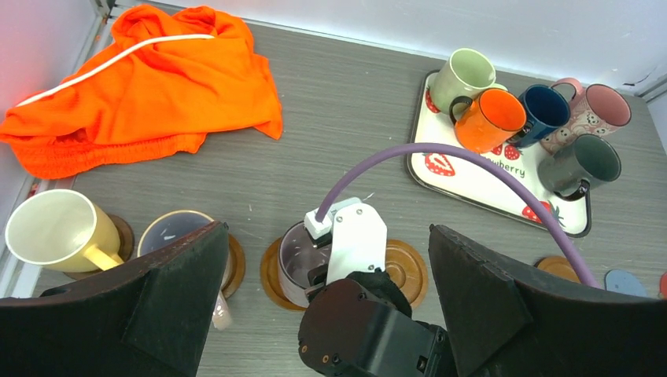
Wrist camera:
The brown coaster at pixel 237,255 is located 348 millimeters from the end effector's fingertips.
